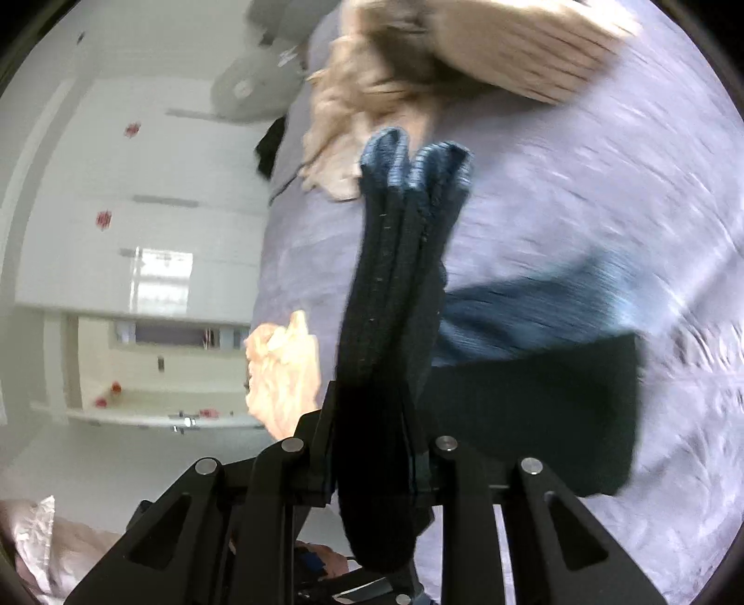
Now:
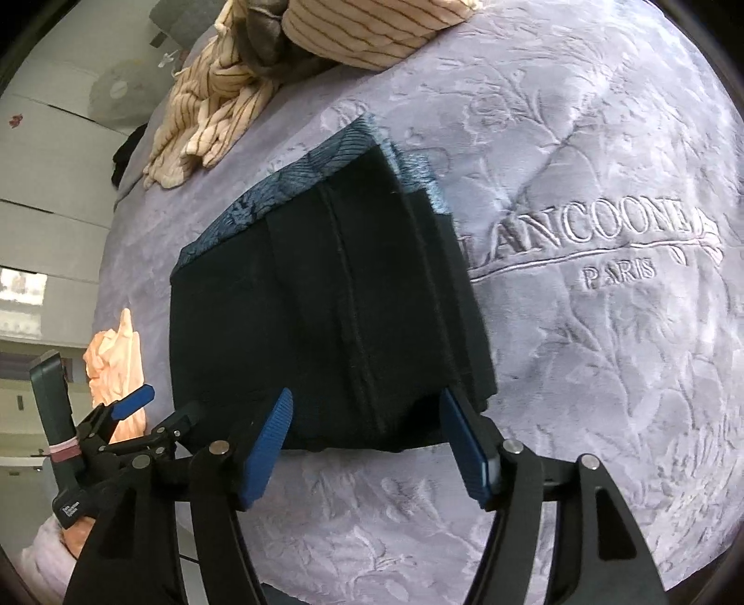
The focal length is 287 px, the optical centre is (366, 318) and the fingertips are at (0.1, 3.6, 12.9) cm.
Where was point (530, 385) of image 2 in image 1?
[654, 479]
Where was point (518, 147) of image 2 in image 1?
[702, 249]
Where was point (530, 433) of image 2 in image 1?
[639, 519]
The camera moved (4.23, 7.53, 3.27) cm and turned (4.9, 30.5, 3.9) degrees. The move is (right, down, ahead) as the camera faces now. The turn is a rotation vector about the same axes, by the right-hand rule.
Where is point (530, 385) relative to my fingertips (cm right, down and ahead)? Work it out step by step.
Same point in image 1: (654, 479)
Lens distortion: too large to triangulate
Estimated depth ≈ 14.6 cm
Right of the camera ≈ 9.7 cm
Down from the camera ≈ 3.9 cm
From the fingertips = (right, down, depth) − fingertips = (9.7, 3.9, 14.6) − (0.1, 3.6, 12.9) = (9.6, 0.3, 1.7) cm
Is that point where the fingertips would close? no
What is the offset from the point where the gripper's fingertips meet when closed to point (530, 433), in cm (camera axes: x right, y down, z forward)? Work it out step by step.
Same point in image 1: (639, 519)
Lens distortion: too large to triangulate
Estimated depth ≈ 13.5 cm
Right of the camera ≈ 9.4 cm
Down from the camera ≈ 6.6 cm
From the fingertips = (right, down, depth) − fingertips = (9.4, 6.6, 13.5) − (0.1, 3.6, 12.9) = (9.3, 3.0, 0.6) cm
Is that point where the fingertips would close? no
